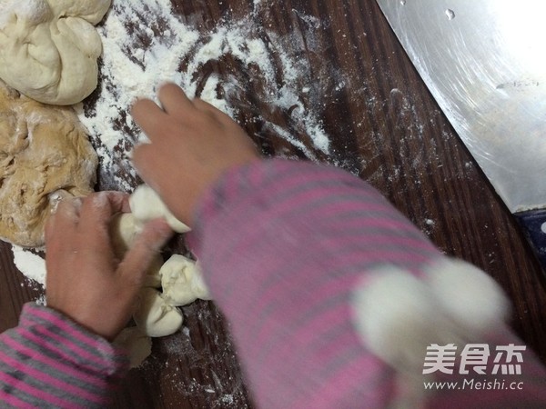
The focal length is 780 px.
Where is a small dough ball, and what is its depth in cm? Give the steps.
Pixel: (153, 208)
Edge pixels: (132, 194), (188, 231)
Span in pixels = √((188 − 132)² + (231 − 194)²) = 67 px
Real span ≈ 4.8 cm
Distance = focal length × real span / span in pixels = 780 × 4.8 / 67 = 55.9 cm
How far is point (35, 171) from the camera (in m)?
0.56
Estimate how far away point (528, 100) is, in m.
0.55
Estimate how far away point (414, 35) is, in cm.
56.2
